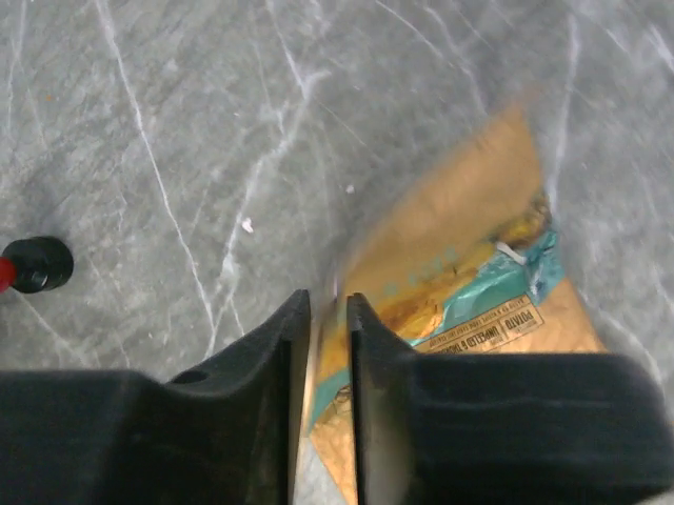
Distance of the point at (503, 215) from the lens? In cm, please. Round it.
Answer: around 26 cm
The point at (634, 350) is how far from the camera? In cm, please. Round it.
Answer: around 27 cm
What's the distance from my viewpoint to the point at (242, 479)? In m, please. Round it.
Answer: around 0.07 m
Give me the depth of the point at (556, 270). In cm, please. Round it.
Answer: around 25 cm
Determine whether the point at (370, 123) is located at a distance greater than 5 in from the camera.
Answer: yes
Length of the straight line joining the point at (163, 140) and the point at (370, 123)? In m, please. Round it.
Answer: around 0.15 m
